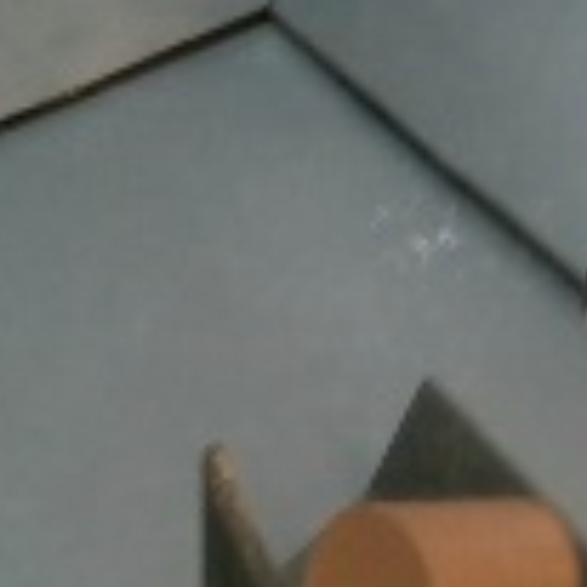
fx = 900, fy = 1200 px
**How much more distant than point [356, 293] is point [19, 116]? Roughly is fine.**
6 centimeters

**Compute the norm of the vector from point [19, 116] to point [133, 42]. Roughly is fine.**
7 centimeters

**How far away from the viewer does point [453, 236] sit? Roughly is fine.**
45 centimeters

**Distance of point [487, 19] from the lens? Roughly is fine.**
47 centimeters

